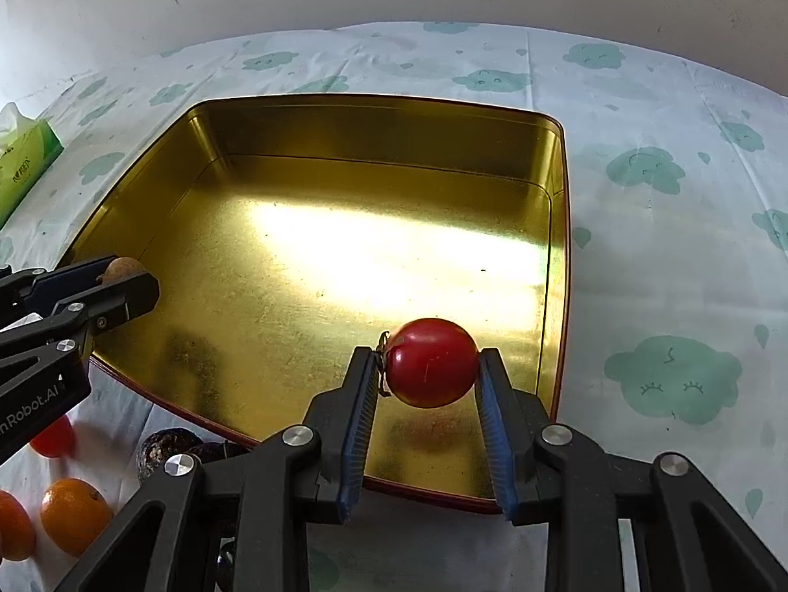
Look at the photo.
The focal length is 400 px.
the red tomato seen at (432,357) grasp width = 1.0 inches.
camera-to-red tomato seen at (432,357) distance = 4.2 inches.
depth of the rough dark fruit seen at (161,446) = 4.6 inches.
